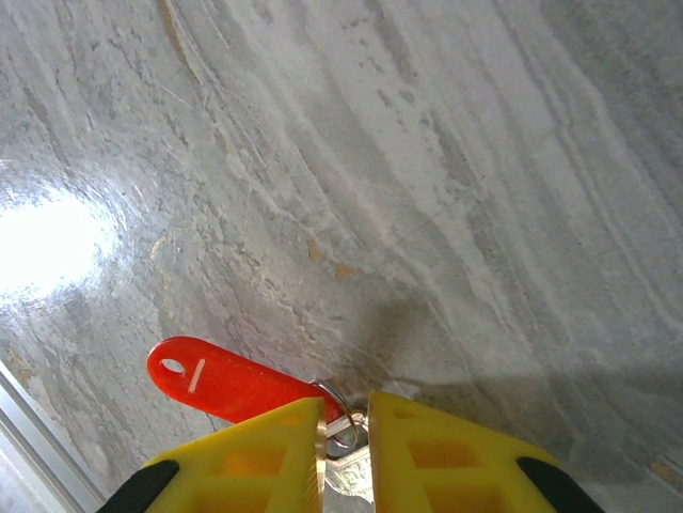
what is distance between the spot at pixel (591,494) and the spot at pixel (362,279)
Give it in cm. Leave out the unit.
6.0
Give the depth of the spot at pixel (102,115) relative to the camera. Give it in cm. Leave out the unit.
10.4
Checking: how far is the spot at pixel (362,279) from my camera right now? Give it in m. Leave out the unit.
0.086
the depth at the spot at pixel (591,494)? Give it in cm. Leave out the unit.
7.9
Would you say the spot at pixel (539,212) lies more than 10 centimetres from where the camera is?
no
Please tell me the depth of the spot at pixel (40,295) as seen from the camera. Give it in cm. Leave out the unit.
14.9
